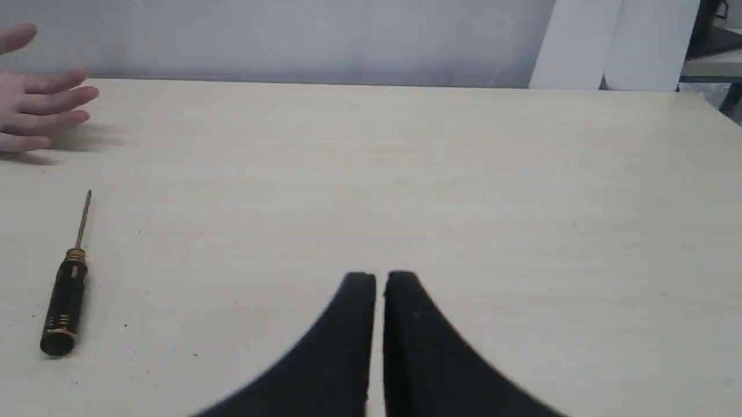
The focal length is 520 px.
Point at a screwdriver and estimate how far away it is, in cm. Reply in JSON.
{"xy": [65, 300], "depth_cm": 32.4}
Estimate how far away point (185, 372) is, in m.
0.302
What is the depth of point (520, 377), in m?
0.315
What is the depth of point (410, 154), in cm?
53.4
